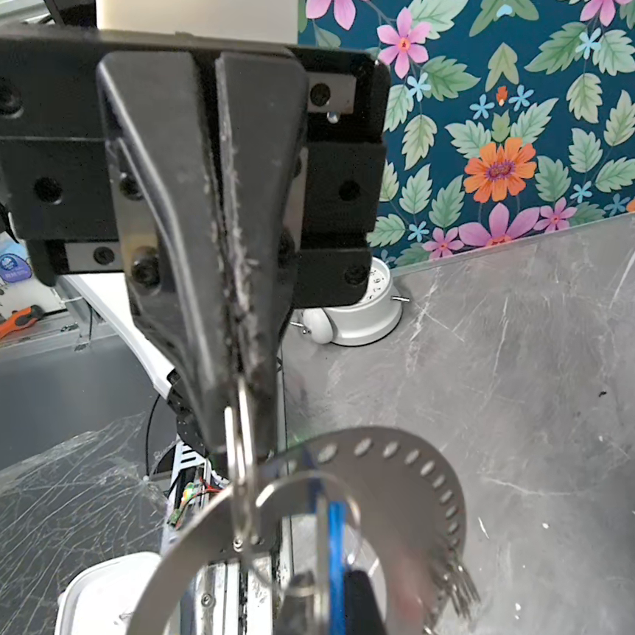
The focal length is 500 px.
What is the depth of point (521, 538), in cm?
42.2
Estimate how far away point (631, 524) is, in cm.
41.2
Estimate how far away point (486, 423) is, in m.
0.506
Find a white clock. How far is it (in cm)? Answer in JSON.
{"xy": [351, 325], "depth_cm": 61.3}
